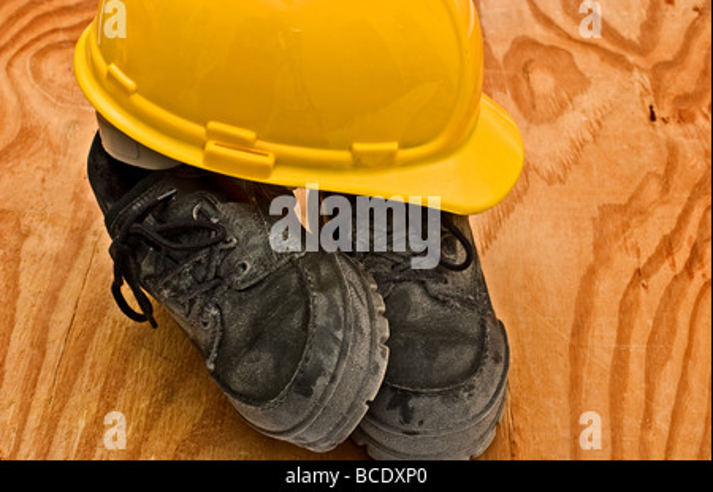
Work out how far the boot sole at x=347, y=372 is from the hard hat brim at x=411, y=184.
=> Roughly 13.1 cm.
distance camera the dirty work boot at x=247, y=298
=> Roughly 82.4 cm.
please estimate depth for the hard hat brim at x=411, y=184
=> Roughly 83.0 cm.
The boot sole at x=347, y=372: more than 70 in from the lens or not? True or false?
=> False.
